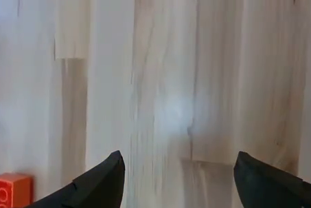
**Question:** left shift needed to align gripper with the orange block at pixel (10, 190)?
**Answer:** Yep

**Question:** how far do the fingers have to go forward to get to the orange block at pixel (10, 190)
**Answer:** It's 0.078 m.

